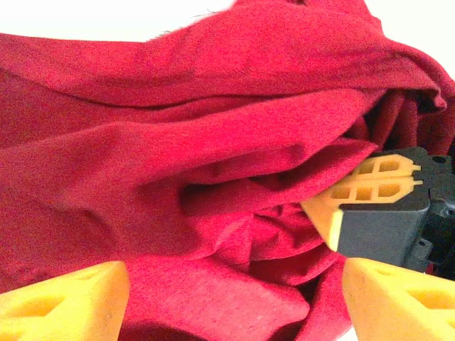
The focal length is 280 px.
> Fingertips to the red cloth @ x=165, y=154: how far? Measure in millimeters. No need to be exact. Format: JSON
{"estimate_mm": 76}
